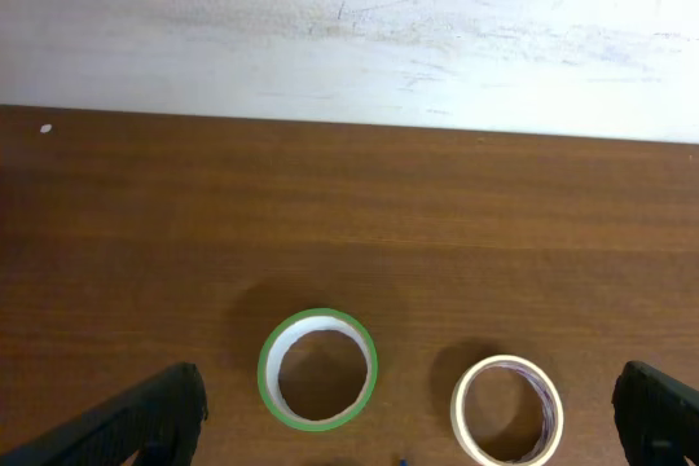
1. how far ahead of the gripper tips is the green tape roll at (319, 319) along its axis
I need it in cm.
About 19.9cm.
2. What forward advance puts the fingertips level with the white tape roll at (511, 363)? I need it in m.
Approx. 0.206m.
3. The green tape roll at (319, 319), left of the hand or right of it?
Should be left.
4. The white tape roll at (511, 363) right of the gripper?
yes
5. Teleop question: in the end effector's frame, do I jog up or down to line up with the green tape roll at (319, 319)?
For pointing at the green tape roll at (319, 319), the required vertical shift in the tool frame is down.
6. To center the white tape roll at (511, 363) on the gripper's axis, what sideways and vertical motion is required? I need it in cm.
It's 8.5cm to the right and 18.7cm down in the gripper's frame.
